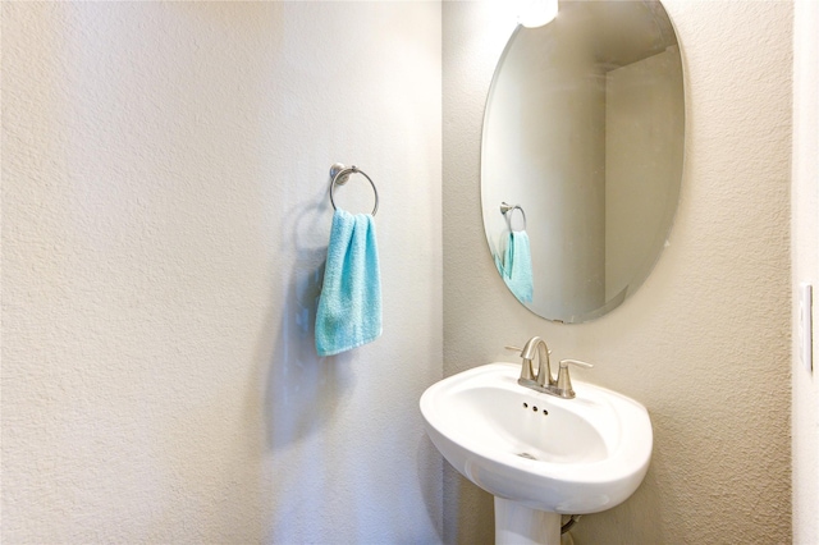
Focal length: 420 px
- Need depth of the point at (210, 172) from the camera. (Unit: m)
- 0.867 meters
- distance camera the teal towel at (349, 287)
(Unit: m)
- 0.979 meters
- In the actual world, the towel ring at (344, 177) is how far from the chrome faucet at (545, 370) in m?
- 0.671 meters
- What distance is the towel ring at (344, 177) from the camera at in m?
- 1.040 meters
